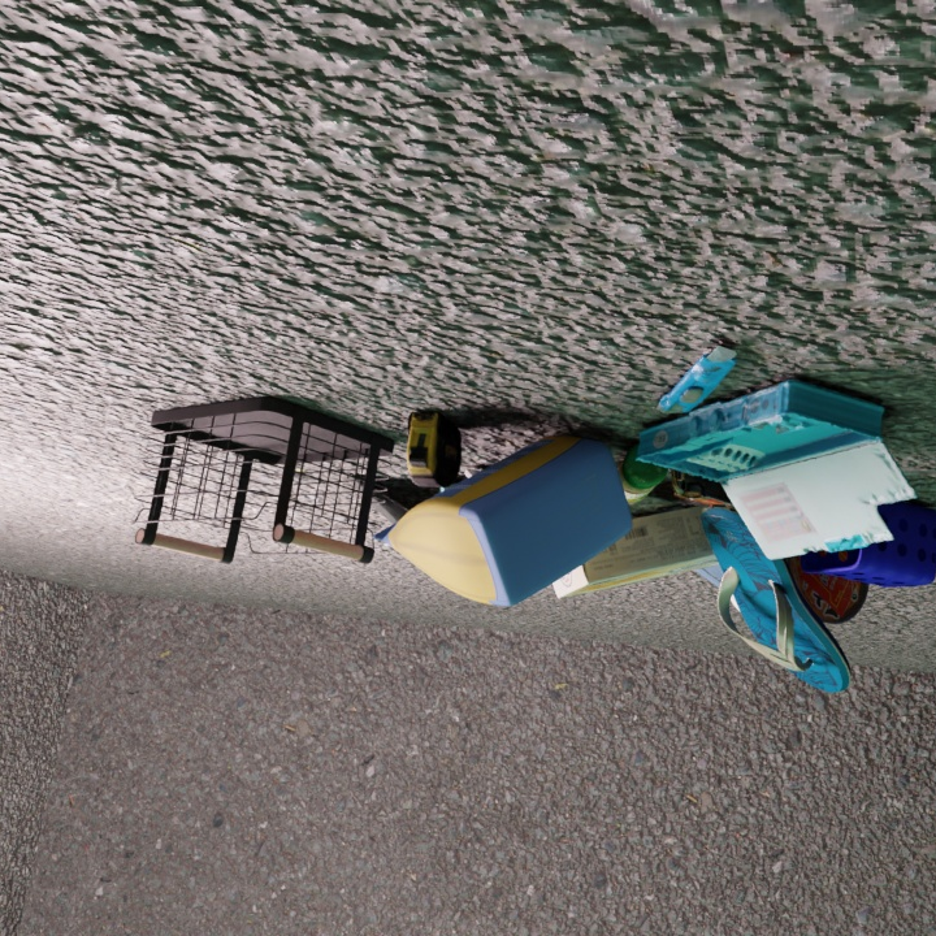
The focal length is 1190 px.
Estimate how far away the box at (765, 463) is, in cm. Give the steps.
Opposite edges: (641, 461), (895, 461)
True size ~ 20.8 cm
Size in the image = 895 - 641 = 254 px
Distance from the camera = focal length * true size / size in the image = 1190 * 20.8 / 254 = 97.4 cm
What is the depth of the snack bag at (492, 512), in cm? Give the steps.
Opposite edges: (418, 569), (615, 461)
True size ~ 20.7 cm
Size in the image = sqrt((615 - 418)**2 + (569 - 461)**2) = 225 px
Distance from the camera = focal length * true size / size in the image = 1190 * 20.7 / 225 = 109.5 cm
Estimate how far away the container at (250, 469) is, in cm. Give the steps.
Opposite edges: (153, 479), (376, 479)
True size ~ 22.3 cm
Size in the image = 376 - 153 = 223 px
Distance from the camera = focal length * true size / size in the image = 1190 * 22.3 / 223 = 119.0 cm
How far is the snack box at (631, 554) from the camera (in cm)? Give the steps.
Opposite edges: (552, 585), (712, 551)
True size ~ 17.3 cm
Size in the image = sqrt((712 - 552)**2 + (585 - 551)**2) = 164 px
Distance from the camera = focal length * true size / size in the image = 1190 * 17.3 / 164 = 125.5 cm
